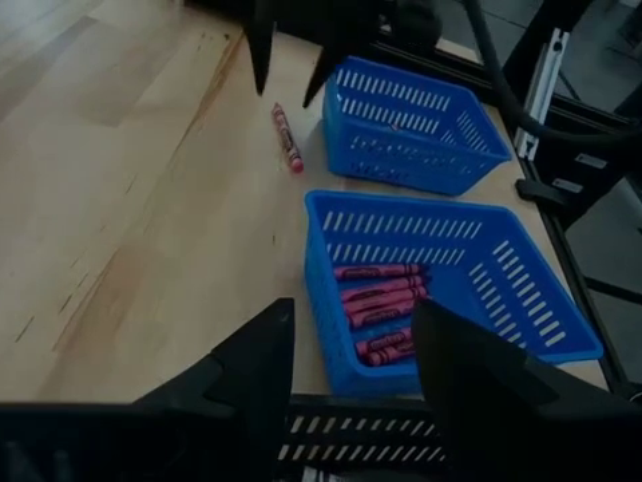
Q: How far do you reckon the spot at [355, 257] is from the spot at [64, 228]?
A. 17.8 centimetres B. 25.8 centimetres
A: A. 17.8 centimetres
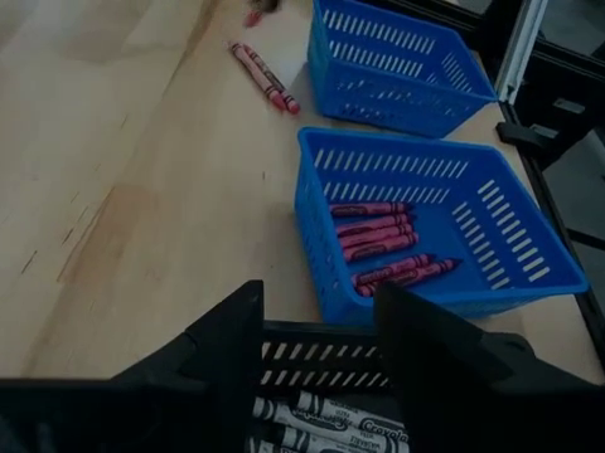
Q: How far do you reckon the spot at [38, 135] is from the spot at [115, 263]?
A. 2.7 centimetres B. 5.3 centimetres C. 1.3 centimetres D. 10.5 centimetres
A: D. 10.5 centimetres
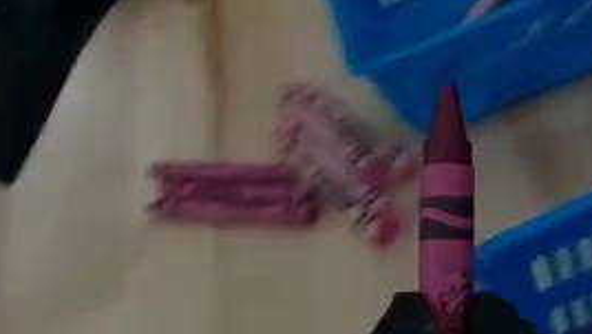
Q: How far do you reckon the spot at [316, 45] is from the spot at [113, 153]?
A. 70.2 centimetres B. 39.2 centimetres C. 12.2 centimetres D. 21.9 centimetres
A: C. 12.2 centimetres
